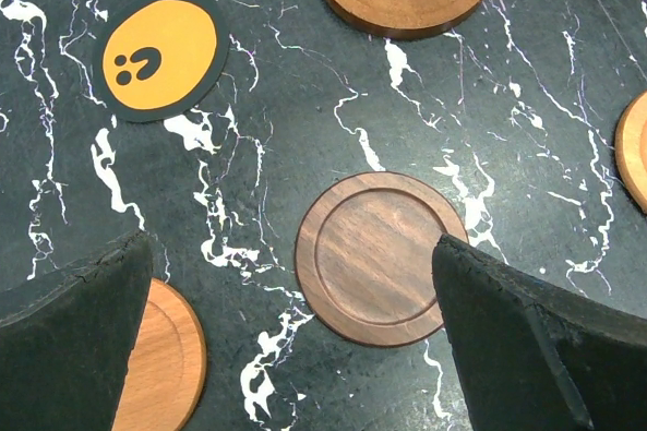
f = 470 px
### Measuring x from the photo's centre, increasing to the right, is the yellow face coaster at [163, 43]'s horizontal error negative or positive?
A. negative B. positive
A. negative

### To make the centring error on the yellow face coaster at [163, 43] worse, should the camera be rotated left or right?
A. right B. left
A. right

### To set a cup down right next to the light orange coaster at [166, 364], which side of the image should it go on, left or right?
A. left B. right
A. left

